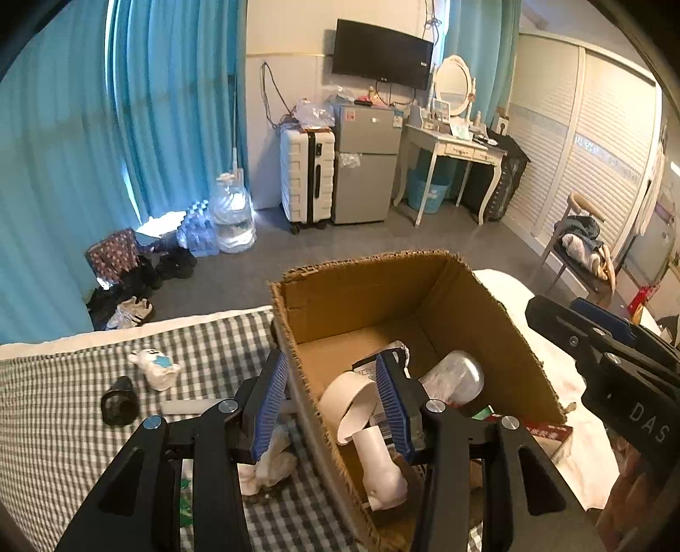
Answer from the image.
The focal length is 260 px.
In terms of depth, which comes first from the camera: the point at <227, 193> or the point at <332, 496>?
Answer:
Looks like the point at <332, 496>.
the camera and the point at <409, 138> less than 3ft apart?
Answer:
no
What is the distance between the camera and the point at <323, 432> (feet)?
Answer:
I'd estimate 0.5ft.
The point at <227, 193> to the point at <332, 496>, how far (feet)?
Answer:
It comes to 4.5ft.
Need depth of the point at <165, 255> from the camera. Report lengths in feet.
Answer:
Close to 4.2ft.
